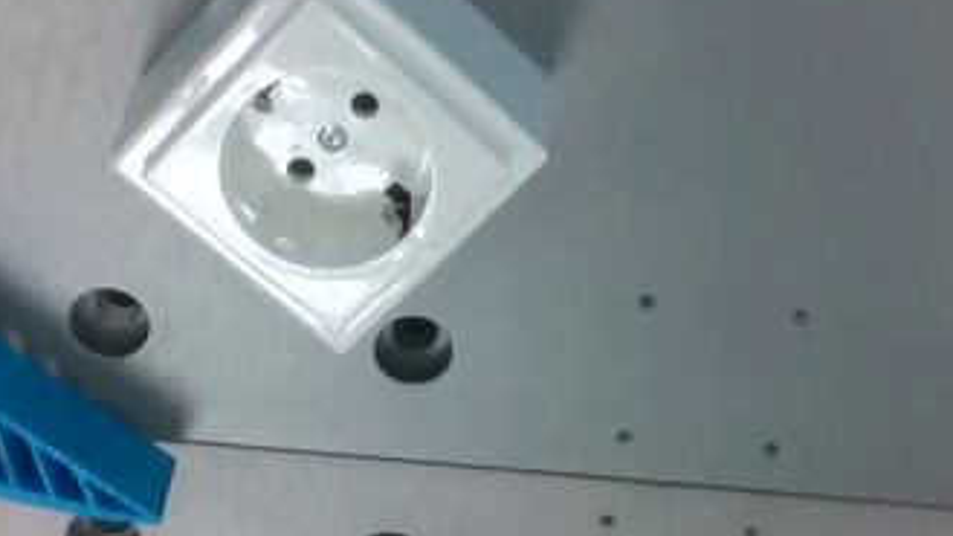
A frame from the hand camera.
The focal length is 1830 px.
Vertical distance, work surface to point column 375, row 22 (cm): 4.6
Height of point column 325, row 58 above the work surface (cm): 4.7
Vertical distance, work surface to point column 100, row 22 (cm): 0.0
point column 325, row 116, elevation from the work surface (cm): 3.2
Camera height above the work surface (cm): 35.8
